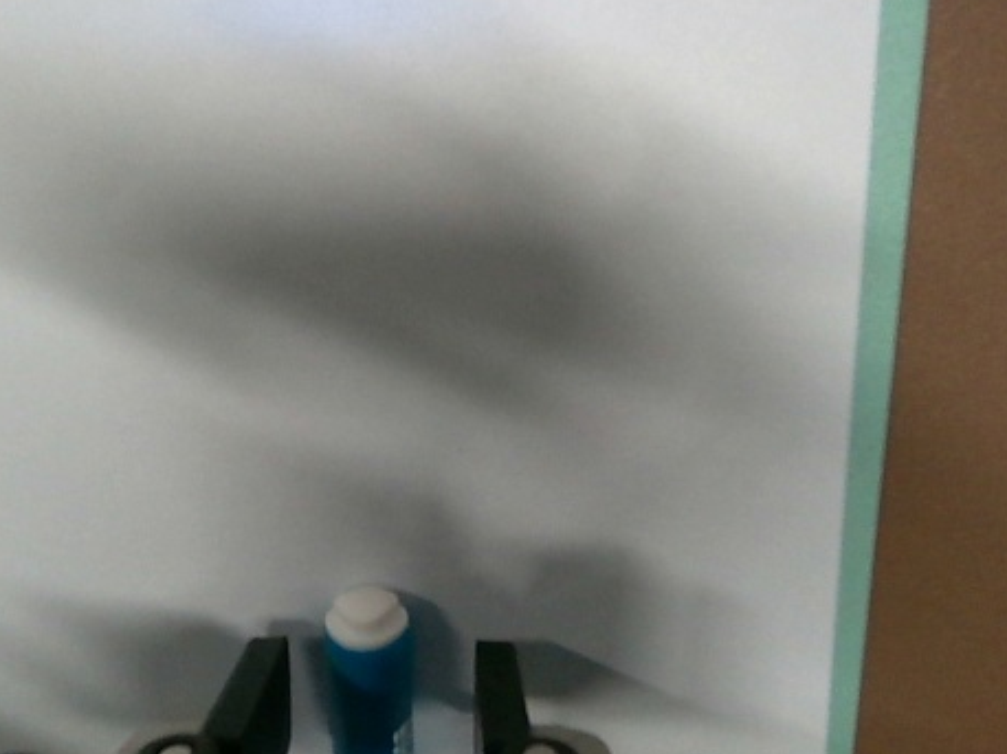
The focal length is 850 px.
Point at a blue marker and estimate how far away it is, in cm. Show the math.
Location: (366, 623)
Edge pixels: (336, 747), (413, 747)
Size in pixels = 413 − 336 = 77 px
Real size ≈ 1.4 cm
Distance from the camera = focal length × real size / size in pixels = 850 × 1.4 / 77 = 15.5 cm
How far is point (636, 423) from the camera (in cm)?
15.2
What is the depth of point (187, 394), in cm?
15.2
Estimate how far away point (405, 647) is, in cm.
15.3
